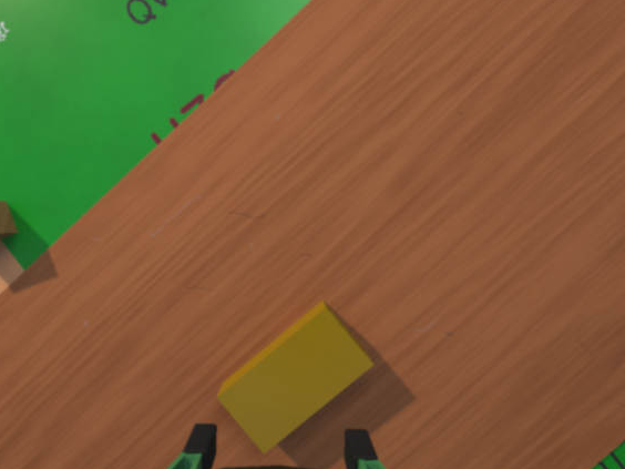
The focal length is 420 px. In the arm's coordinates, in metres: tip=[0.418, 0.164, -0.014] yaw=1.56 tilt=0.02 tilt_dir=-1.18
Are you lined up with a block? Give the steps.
Block: pixel (294, 377)
Where the gripper would land: (284, 377)
Gap right in the image: about 0.005 m
Gap up in the image: about 0.000 m
Image right, in the arm's axes = (cos(yaw), sin(yaw)) = (cos(1.56), sin(1.56)) = (0.011, 1.000)
Image up, in the arm's axes = (-sin(yaw), cos(yaw)) = (-1.000, 0.011)
Move = gap right * image right + gap up * image up = 0.005 * (0.011, 1.000) + 0.000 * (-1.000, 0.011) = (0.000, 0.005) m
Target = tip + move = (0.418, 0.164) + (0.000, 0.005) = (0.418, 0.169) m
Distance to move = sqrt(0.000^2 + 0.005^2) = 0.005 m
Lined up (within 0.02 m)? 0.005 < 0.02, so yes
